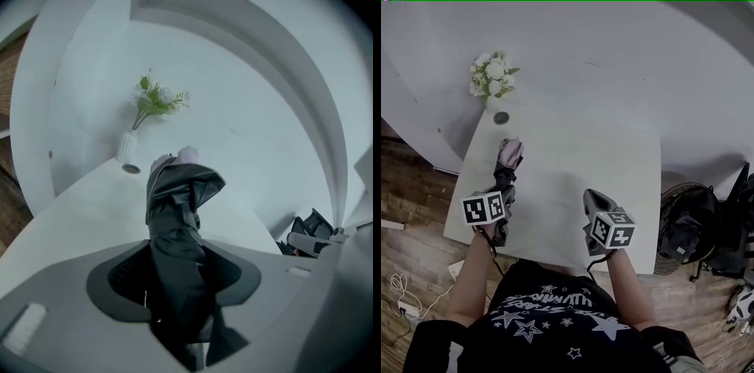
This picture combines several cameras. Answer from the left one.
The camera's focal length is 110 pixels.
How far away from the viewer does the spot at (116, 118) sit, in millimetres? 324 mm
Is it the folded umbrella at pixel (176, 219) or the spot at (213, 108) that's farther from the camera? The spot at (213, 108)
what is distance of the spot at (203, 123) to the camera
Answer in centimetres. 38.0 cm
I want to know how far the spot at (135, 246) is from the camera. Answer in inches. 3.2 in
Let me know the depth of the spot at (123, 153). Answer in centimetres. 33.5 cm
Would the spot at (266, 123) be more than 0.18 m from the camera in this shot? Yes
